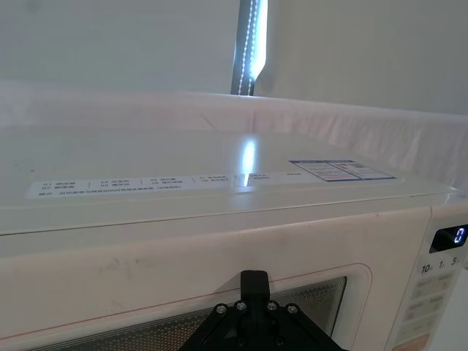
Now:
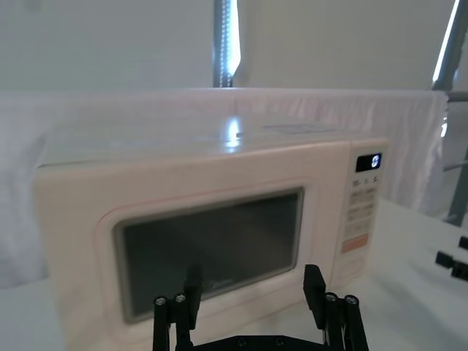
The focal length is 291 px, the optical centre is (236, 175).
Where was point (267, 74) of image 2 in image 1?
[296, 82]
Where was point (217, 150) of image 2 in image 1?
[206, 221]
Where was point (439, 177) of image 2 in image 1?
out of view
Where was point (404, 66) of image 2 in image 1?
[453, 85]
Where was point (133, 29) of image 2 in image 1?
[141, 16]
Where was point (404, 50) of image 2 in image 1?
[456, 67]
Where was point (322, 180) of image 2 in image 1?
[379, 267]
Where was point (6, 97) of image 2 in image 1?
out of view
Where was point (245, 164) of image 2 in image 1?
[255, 250]
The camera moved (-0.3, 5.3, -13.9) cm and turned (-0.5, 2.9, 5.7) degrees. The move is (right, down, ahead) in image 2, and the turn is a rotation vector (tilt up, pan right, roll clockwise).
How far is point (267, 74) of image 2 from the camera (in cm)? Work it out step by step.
Same point in image 1: (296, 82)
Lens distortion: small
With the camera's turn undone = (296, 82) rotated by (0.5, -2.9, -5.7) degrees = (271, 75)
Disparity in x = 271 − 267 = 4 px, too small to triangulate
Estimated depth ≈ 94.7 cm
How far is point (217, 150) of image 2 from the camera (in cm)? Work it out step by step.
Same point in image 1: (206, 221)
Lens distortion: small
With the camera's turn undone = (206, 221) rotated by (0.5, -2.9, -5.7) degrees = (196, 222)
Disparity in y = 222 − 150 = 72 px
Pixels from centre = 222 − 175 = 47 px
Depth = (focal length × move down − pixels from centre × move ahead) / disparity = (291 × 5.3 − 47 × (-13.9)) / 72 = (1542.3 − (-653.3)) / 72 = 2195.6 / 72 = 30.5 cm
